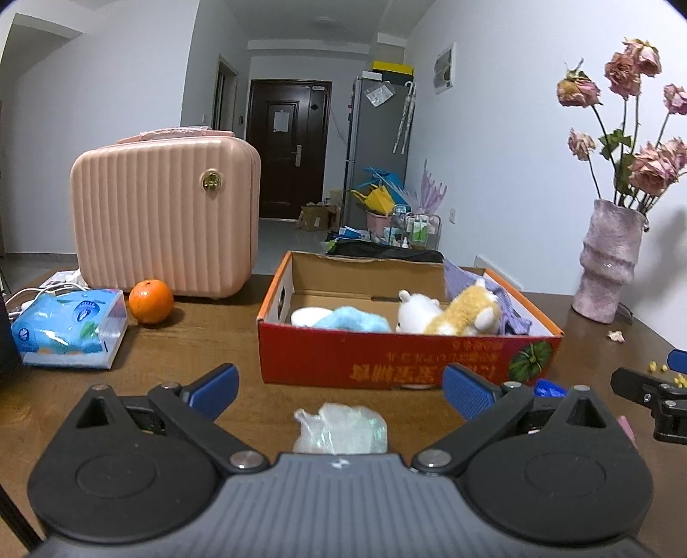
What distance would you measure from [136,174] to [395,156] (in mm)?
2768

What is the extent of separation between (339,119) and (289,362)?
15.135ft

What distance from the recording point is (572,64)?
67.4cm

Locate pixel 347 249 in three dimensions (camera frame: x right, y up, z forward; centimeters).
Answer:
(1.9, 14.6, 122.6)

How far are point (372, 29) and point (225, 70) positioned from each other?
5.938ft

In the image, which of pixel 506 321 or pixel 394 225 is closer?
pixel 506 321

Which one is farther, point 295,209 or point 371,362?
point 295,209

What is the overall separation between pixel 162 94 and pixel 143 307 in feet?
8.463

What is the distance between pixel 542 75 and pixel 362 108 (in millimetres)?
1999

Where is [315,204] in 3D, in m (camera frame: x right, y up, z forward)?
(-0.355, 1.113, 4.237)

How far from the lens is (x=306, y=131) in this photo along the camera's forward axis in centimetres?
421.3

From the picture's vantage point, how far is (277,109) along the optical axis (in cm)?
403.6

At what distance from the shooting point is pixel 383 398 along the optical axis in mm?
297

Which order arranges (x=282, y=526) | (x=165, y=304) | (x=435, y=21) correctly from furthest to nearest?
(x=435, y=21) > (x=165, y=304) > (x=282, y=526)

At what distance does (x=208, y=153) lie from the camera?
0.359m

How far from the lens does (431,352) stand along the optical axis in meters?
0.287

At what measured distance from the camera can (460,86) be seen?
63.25 inches

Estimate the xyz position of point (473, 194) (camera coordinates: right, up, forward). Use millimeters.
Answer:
(691, 487, 1540)

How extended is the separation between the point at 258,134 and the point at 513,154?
3927mm

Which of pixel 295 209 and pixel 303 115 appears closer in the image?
pixel 303 115

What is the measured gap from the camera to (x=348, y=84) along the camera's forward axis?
3.952 metres

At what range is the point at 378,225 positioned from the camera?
103.20 inches

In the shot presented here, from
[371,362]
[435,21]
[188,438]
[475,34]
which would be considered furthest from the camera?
[435,21]
